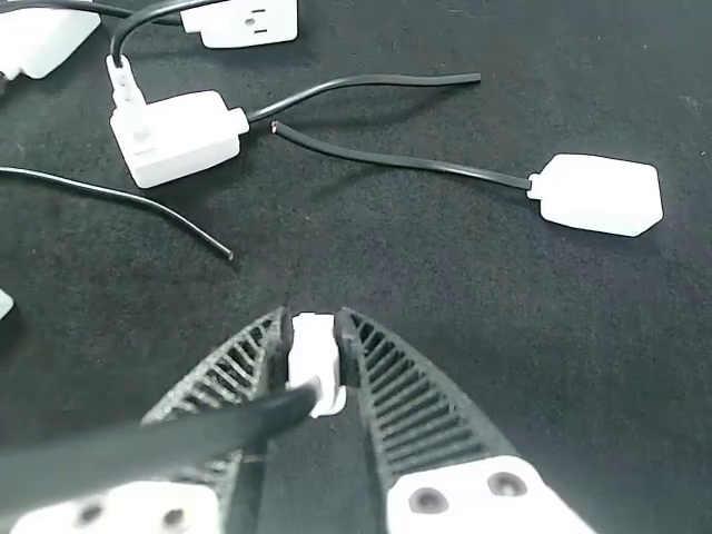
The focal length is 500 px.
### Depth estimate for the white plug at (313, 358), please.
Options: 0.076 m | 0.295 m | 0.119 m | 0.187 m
0.119 m

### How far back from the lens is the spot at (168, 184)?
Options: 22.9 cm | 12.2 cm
22.9 cm

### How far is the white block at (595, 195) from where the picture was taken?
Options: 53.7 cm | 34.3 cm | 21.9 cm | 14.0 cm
21.9 cm

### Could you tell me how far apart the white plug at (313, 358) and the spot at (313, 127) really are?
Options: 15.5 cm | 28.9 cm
15.5 cm

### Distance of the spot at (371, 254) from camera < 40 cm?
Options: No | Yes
Yes

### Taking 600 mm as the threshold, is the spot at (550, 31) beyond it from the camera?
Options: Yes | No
No

